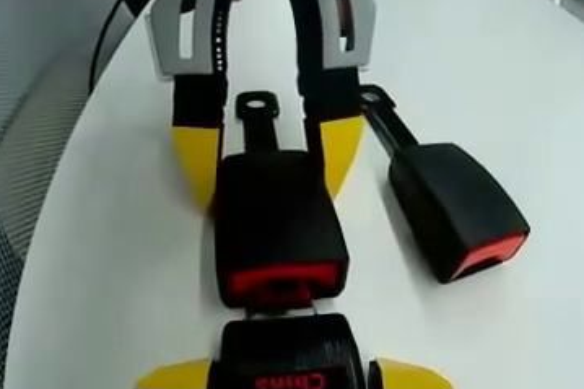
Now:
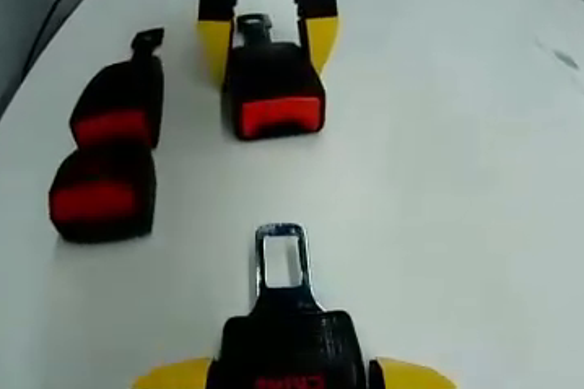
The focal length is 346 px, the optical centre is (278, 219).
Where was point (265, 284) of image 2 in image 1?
out of view
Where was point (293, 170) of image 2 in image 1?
[486, 310]
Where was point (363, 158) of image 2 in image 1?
[535, 287]
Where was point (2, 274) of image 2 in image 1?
out of view
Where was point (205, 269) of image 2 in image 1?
out of view
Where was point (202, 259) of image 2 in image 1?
out of view
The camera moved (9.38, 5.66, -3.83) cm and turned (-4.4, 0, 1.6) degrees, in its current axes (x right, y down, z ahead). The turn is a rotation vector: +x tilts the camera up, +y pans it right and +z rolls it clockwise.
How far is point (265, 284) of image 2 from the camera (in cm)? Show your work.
Same point in image 1: out of view, so can't triangulate
Estimated depth ≈ 14.1 cm
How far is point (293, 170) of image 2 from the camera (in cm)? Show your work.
Same point in image 1: (486, 310)
Lens distortion: too large to triangulate
Estimated depth ≈ 18.2 cm
